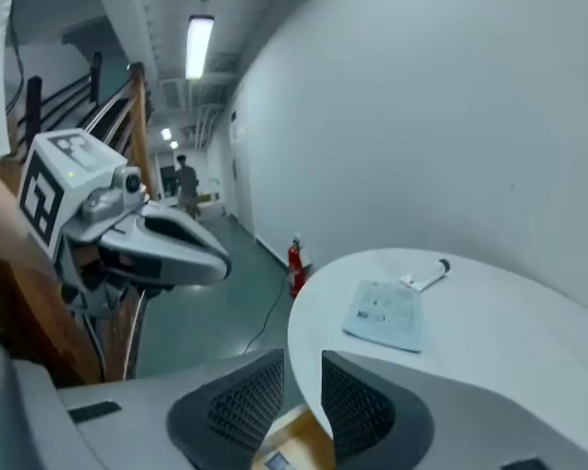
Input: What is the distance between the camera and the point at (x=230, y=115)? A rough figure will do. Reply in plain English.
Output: Maybe 295 cm.
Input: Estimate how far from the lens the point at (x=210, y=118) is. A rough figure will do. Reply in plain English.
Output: Looks like 393 cm.
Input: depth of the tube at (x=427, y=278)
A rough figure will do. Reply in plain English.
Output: Depth: 32 cm.
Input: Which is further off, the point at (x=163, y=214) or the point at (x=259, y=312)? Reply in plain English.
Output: The more distant is the point at (x=259, y=312).
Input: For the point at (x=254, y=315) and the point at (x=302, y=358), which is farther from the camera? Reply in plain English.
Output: The point at (x=254, y=315), it's more distant.
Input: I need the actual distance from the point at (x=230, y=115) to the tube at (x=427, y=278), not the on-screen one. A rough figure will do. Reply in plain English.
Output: I'd say 363 cm.
